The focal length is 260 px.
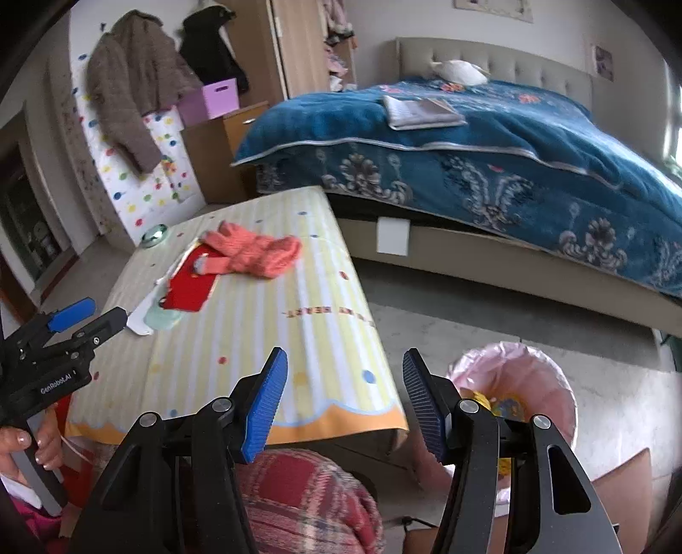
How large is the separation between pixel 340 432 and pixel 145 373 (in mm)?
243

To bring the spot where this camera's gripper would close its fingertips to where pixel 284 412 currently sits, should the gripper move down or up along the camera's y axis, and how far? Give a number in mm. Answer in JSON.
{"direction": "down", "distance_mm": 70}

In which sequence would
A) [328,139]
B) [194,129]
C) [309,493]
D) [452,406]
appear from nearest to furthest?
[452,406], [309,493], [328,139], [194,129]

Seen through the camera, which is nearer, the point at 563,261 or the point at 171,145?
the point at 563,261

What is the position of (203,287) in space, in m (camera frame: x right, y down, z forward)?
(-0.194, -0.003, 0.327)

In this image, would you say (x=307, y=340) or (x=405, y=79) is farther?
(x=405, y=79)

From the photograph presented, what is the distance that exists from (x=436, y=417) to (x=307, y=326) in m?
0.211

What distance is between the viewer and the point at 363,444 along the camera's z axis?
53.7cm

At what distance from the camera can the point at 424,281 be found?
87.0 centimetres

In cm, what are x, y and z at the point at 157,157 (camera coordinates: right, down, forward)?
(-100.9, -71.4, 102.4)

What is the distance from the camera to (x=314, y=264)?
13.63 inches

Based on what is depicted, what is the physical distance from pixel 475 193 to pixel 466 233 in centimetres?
12.6

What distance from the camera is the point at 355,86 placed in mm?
1912

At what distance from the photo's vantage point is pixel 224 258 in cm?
35.1

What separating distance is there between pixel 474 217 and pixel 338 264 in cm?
34.7

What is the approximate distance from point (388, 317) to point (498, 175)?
0.509 metres

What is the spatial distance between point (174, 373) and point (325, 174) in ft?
1.759

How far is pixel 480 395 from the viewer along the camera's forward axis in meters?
0.415

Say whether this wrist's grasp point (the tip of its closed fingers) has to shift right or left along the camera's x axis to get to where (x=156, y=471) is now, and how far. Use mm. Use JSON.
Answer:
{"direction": "left", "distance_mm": 48}

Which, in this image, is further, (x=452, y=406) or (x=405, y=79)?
(x=405, y=79)

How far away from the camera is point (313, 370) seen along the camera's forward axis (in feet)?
0.764

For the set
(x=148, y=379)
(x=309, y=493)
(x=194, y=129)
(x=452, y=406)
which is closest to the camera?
(x=452, y=406)

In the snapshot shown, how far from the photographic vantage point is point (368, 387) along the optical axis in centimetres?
23.0

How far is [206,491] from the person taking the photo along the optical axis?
0.039 meters

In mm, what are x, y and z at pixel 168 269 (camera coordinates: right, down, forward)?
(-308, -36, 385)

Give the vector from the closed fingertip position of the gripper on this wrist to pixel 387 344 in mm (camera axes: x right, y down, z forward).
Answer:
(120, 118, 593)

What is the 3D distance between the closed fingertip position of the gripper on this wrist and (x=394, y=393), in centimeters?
14.3
